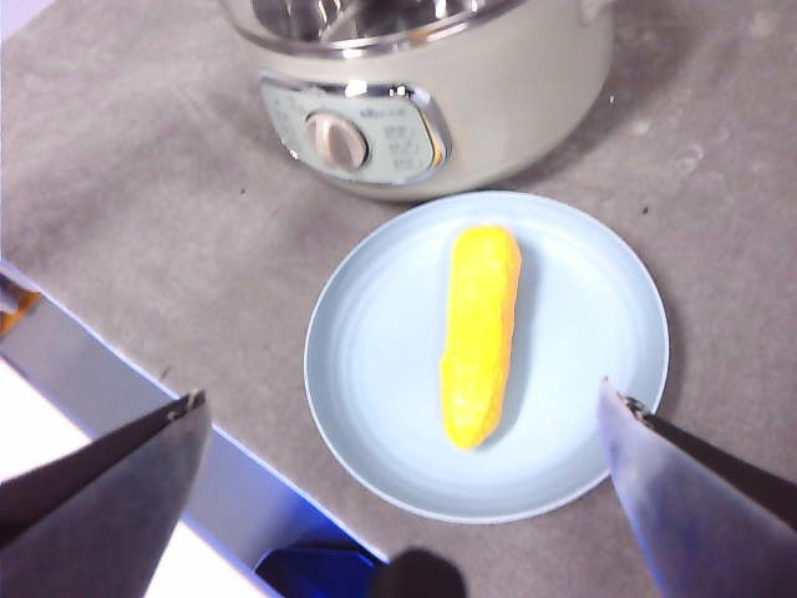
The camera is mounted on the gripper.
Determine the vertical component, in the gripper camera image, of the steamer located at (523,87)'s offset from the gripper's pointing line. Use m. The steamer is 0.068 metres up.
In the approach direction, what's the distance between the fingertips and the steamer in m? 0.219 metres or so.
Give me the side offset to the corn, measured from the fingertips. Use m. Probably 0.042 metres right.
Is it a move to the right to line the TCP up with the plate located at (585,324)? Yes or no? Yes.
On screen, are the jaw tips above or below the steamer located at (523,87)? In the frame, the jaw tips are below the steamer located at (523,87).
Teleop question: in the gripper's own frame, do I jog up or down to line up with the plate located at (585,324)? Move the gripper down.
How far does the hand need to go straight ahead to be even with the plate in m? The plate: 0.177 metres.
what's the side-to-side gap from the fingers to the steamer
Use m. About 0.065 metres right, I think.
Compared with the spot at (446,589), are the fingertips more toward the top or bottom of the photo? The fingertips are closer to the top edge than the spot at (446,589).
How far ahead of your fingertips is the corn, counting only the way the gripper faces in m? That'd be 0.158 metres.
